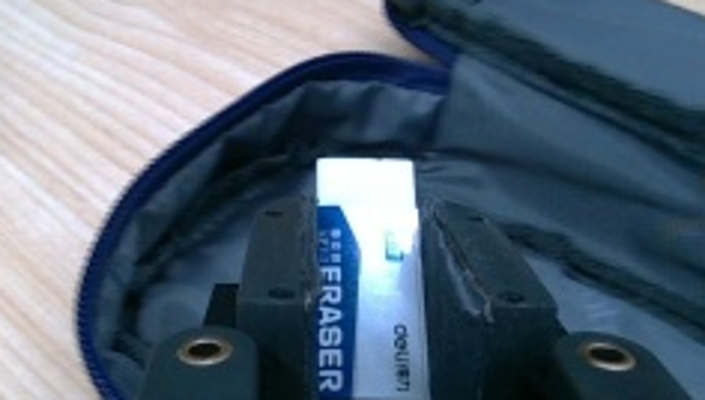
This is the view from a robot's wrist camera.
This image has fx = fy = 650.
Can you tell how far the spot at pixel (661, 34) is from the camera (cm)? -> I'd estimate 19.1 centimeters.
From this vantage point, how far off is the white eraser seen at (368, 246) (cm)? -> It's roughly 9.7 centimeters from the lens.
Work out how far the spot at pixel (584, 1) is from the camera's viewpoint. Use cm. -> Maybe 20.7 centimeters.
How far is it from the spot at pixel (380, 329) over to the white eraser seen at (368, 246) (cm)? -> That's roughly 1.3 centimeters.
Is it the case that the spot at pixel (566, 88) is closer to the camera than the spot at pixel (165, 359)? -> no
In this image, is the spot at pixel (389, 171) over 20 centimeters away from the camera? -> no
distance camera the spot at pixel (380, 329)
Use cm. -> 9.0 centimeters.
